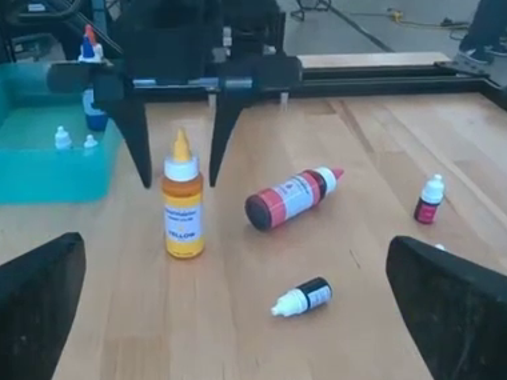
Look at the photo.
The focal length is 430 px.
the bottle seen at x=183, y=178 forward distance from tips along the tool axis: 21.9 centimetres.
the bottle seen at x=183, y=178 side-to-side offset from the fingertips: Left 2.2 centimetres.
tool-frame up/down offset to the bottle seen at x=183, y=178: Down 5.6 centimetres.
